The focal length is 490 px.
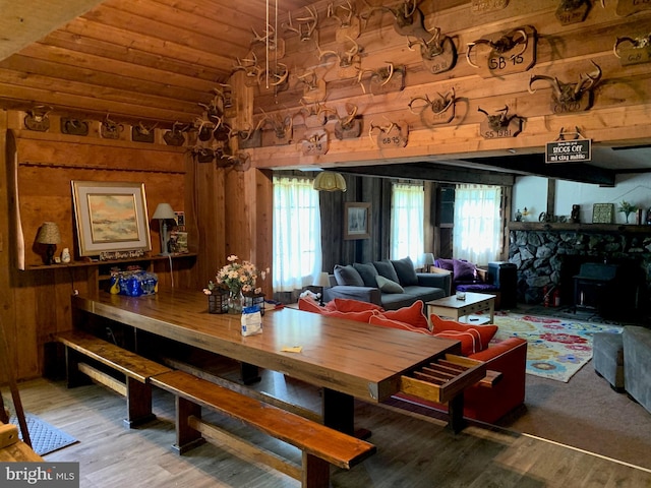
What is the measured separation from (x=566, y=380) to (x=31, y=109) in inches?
208

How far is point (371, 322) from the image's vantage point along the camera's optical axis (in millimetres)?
3520

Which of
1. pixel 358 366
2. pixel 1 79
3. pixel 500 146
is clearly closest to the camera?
pixel 358 366

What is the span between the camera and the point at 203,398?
111 inches

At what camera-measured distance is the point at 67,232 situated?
13.8 feet

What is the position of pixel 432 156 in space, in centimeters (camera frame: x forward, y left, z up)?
(327, -72, 59)

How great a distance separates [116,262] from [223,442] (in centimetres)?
231

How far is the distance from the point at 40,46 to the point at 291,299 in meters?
4.58

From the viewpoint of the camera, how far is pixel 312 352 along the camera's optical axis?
2.64 metres

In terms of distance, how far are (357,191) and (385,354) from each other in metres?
5.81

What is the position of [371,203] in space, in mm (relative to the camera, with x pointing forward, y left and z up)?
(8375, -799, 694)

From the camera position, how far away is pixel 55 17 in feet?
5.10

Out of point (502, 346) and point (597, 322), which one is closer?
point (502, 346)

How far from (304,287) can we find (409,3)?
185 inches

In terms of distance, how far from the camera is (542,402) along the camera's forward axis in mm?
4090

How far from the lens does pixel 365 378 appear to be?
7.27ft

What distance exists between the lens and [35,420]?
340 cm

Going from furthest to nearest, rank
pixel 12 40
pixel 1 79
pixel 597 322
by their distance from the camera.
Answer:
pixel 597 322, pixel 1 79, pixel 12 40

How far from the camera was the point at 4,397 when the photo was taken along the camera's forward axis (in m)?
3.75

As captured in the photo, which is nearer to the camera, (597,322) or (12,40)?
(12,40)

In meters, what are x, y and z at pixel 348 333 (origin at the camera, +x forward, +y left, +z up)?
(3.03, -0.14, -0.56)

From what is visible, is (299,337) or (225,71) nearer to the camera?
(299,337)

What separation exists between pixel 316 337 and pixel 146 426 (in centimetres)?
145
